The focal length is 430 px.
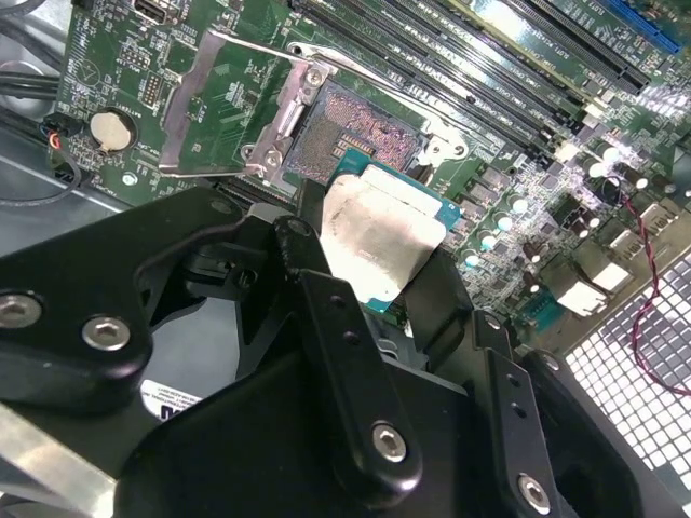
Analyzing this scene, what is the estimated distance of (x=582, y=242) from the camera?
0.250 m

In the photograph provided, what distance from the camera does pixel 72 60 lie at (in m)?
0.203

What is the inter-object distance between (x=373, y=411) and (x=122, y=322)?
0.041m

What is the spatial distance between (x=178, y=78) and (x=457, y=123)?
0.139 metres

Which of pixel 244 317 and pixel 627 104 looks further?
pixel 627 104

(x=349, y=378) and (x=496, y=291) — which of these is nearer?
(x=349, y=378)

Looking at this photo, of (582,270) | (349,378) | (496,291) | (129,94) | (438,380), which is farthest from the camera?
(496,291)

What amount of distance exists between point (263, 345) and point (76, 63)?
19.0cm

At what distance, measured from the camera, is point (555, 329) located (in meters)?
0.264

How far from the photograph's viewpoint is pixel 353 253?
15.3 centimetres

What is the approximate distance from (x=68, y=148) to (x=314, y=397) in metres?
0.224

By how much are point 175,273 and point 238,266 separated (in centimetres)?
1.5

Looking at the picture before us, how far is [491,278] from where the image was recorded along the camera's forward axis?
0.267 m

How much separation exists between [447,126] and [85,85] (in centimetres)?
18.1

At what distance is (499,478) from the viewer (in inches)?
2.73

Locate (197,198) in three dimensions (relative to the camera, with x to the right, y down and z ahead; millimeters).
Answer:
(-36, -14, 106)

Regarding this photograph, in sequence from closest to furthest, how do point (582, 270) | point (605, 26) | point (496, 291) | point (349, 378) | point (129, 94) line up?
point (349, 378)
point (605, 26)
point (129, 94)
point (582, 270)
point (496, 291)

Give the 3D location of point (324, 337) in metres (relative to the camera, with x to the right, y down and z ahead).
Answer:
(-0.004, 0.015, 0.078)

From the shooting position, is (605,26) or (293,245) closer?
(293,245)

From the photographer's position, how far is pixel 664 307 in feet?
0.686

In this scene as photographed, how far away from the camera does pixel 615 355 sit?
22.2 cm

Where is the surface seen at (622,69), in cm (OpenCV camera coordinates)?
(12.6, -8.4, 19.1)

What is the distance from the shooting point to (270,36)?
0.642 feet
